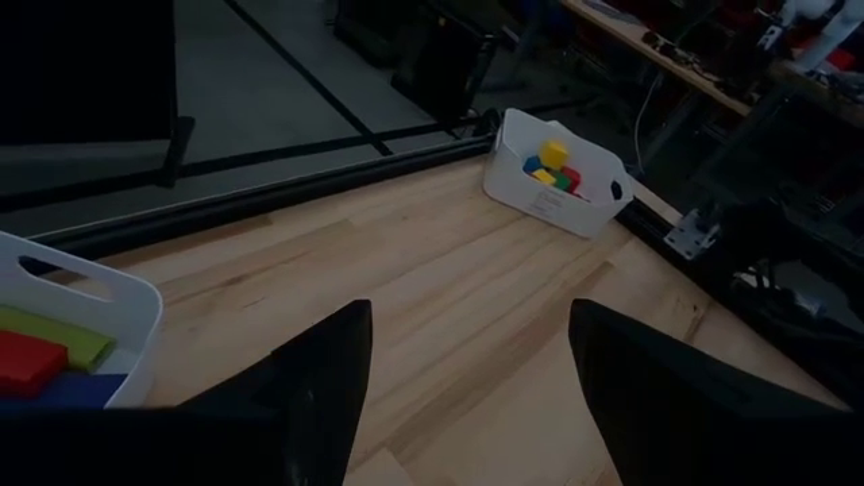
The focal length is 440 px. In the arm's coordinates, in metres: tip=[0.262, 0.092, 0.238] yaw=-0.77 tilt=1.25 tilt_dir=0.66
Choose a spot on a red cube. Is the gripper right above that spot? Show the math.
Red cube: at (34, 358)
Going straight down, the gripper lands: below the picture
Gap right in the picture ≈ -0.180 m
Gap up in the picture ≈ 0.085 m
Picture right, in the arm's axes = (cos(yaw), sin(yaw)) = (cos(-0.77), sin(-0.77)) = (0.718, -0.696)
Picture up, in the arm's axes = (-sin(yaw), cos(yaw)) = (0.696, 0.718)
Move = gap right × picture right + gap up × picture up = -0.180 × (0.718, -0.696) + 0.085 × (0.696, 0.718) = (-0.070, 0.186) m
Target = tip + move = (0.262, 0.092) + (-0.070, 0.186) = (0.192, 0.278) m
Distance to move = √((-0.070)² + 0.186²) = 0.199 m
Lined up (within 0.02 m)? 0.199 ≥ 0.02, so no
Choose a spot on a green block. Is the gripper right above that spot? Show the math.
Green block: at (88, 344)
Going straight down, the gripper lands: below the picture
Gap right in the picture ≈ -0.162 m
Gap up in the picture ≈ 0.104 m
Picture right, in the arm's axes = (cos(yaw), sin(yaw)) = (cos(-0.77), sin(-0.77)) = (0.718, -0.696)
Picture up, in the arm's axes = (-sin(yaw), cos(yaw)) = (0.696, 0.718)
Move = gap right × picture right + gap up × picture up = -0.162 × (0.718, -0.696) + 0.104 × (0.696, 0.718) = (-0.044, 0.187) m
Target = tip + move = (0.262, 0.092) + (-0.044, 0.187) = (0.218, 0.279) m
Distance to move = √((-0.044)² + 0.187²) = 0.192 m
Lined up (within 0.02 m)? 0.192 ≥ 0.02, so no
